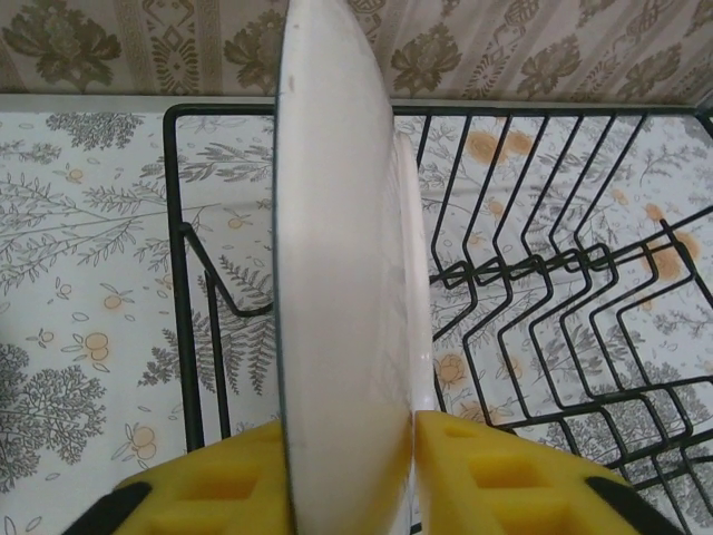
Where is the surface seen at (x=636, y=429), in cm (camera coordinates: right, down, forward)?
(19.1, 11.2, 29.6)

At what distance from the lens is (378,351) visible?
0.081 metres

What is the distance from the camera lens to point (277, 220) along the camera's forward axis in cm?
6.1

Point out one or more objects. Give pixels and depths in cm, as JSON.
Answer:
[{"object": "upright white round plate", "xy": [334, 223], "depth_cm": 7.0}]

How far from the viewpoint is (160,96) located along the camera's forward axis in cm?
34.8

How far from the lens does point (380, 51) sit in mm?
372

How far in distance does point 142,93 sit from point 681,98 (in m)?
0.612

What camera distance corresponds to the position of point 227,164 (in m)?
0.316

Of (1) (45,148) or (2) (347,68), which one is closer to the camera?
(2) (347,68)

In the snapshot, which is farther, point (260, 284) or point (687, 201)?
point (687, 201)

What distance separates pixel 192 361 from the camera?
139 mm

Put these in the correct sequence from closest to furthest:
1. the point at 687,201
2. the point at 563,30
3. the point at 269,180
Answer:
the point at 269,180, the point at 563,30, the point at 687,201

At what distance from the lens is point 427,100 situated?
0.427m

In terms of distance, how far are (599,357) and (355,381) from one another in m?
0.304

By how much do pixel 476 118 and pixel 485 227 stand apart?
4.88 inches

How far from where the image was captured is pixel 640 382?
0.315 metres

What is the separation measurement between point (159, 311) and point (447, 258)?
0.199m

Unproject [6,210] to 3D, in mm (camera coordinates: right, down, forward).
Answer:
(-215, -35, 261)
